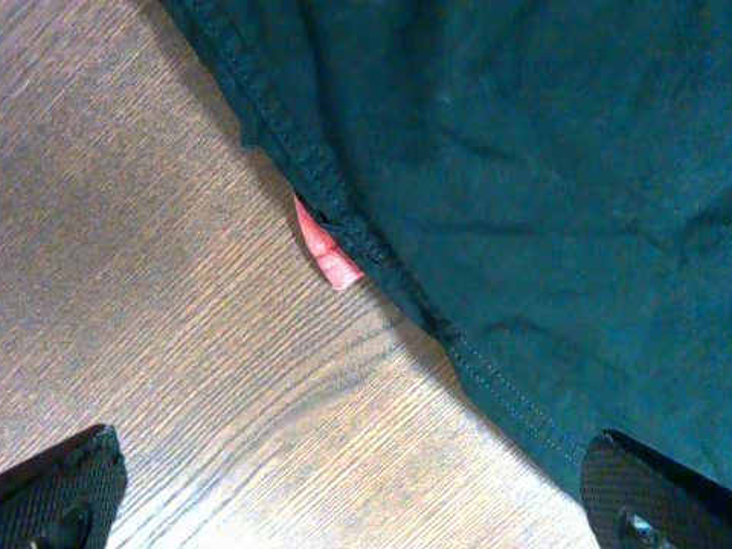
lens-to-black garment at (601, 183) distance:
21.0 centimeters.
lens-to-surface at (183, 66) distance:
18.0 centimeters.
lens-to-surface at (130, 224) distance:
18.8 centimeters.
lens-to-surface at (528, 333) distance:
21.3 centimeters.
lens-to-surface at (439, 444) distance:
22.4 centimeters.
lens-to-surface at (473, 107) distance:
19.2 centimeters.
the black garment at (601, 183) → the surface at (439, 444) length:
13.3 centimeters.
